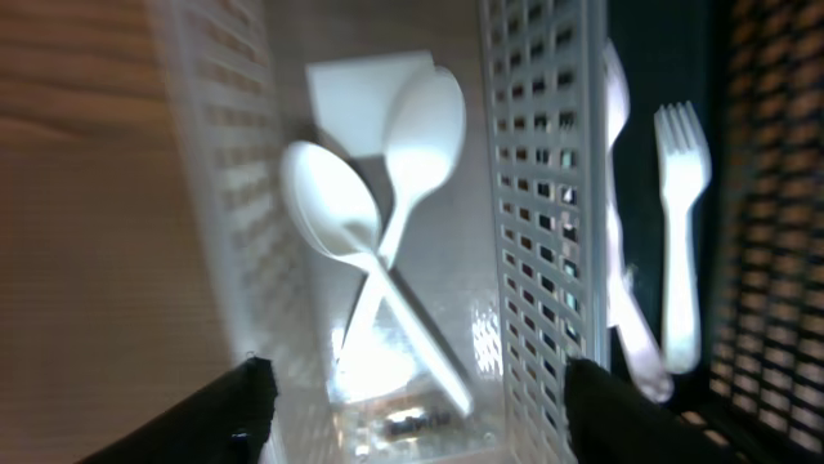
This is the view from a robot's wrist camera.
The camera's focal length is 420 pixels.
- Scanning sideways across the image, starting from which edge, right or left, would the white fork at (685, 165) turn up later?
- left
- If this image were projected onto a thin screen and watched from behind the screen, would the spoon at (330, 201) appear to the right or left of the white fork at (685, 165)?
- right
